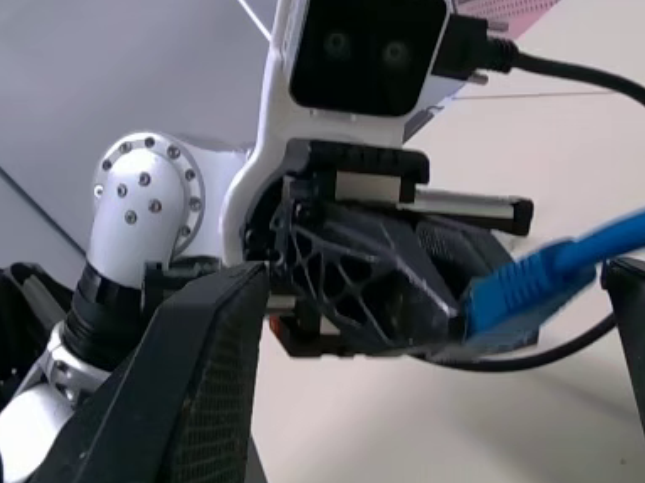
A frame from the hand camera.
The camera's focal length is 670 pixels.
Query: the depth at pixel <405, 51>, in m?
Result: That's 0.178 meters.
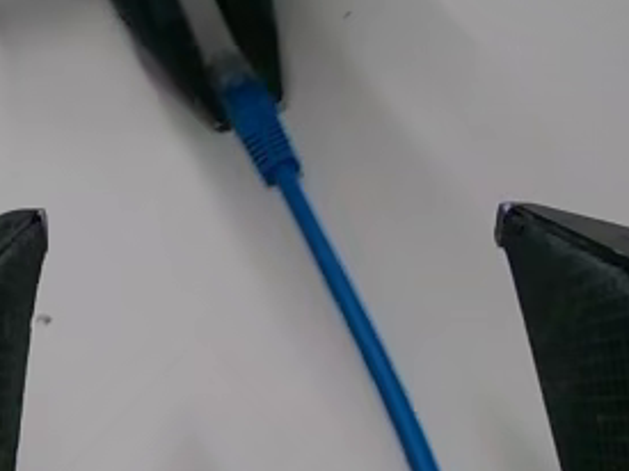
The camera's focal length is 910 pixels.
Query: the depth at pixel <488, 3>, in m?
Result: That's 0.250 meters.
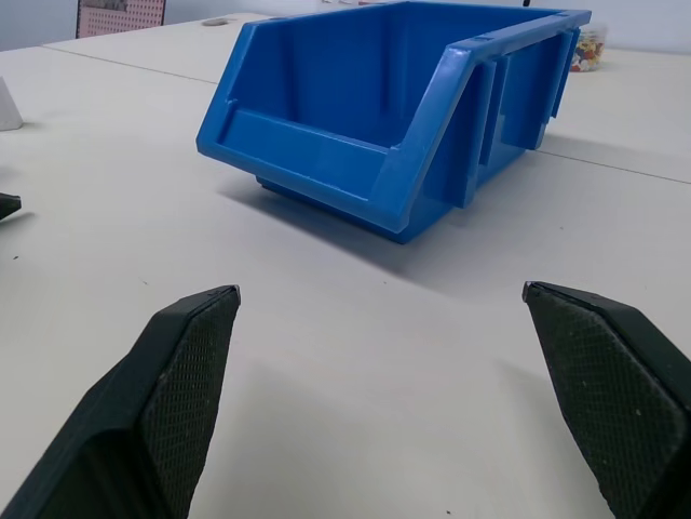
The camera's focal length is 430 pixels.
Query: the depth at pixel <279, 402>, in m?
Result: That's 0.124 meters.
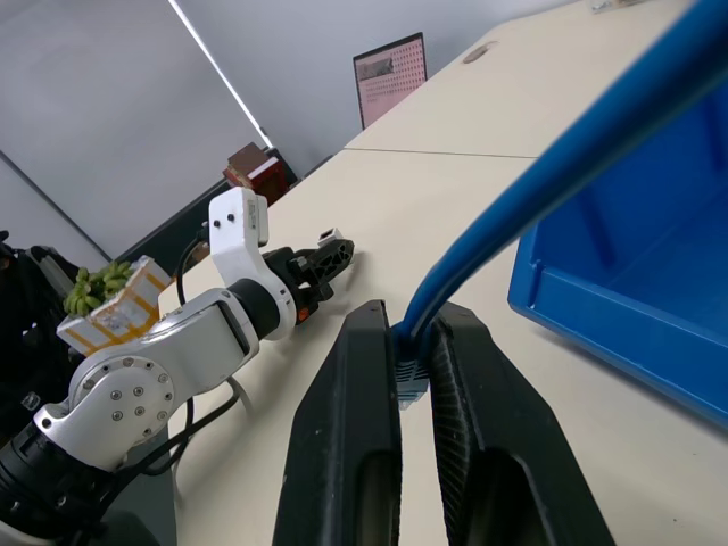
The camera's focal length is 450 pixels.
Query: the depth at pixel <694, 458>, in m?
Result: That's 0.166 meters.
